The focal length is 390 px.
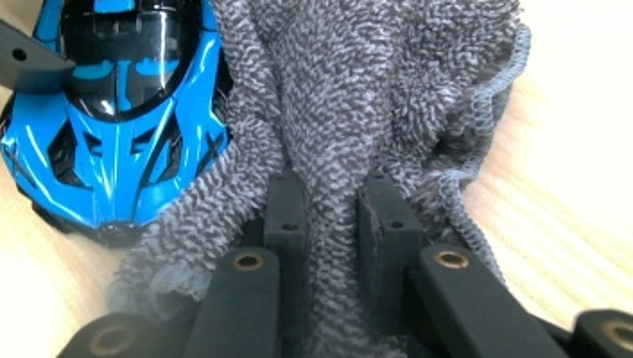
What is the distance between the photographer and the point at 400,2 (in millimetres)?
90

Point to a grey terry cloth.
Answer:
[363, 79]

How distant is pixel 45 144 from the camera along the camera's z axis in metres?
0.111

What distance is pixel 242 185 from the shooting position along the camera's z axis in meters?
0.086

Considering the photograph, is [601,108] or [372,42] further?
[601,108]

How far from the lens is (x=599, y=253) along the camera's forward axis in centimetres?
12.1

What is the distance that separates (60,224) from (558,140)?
0.165 metres

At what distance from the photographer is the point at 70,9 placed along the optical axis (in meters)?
0.117

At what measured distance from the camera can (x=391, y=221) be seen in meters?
0.071

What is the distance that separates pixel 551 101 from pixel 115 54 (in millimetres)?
146

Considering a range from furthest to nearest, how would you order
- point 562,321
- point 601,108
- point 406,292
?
point 601,108 > point 562,321 > point 406,292

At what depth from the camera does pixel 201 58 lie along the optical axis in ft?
0.392

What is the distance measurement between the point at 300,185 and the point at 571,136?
0.339 ft

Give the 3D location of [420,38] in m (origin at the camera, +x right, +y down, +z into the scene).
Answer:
(0.025, -0.034, 0.095)

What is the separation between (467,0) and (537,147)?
0.206 feet

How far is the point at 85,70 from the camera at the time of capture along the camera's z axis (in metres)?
0.115

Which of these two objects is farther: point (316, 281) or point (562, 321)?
point (562, 321)

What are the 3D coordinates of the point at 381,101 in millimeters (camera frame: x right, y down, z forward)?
(14, -17, 86)
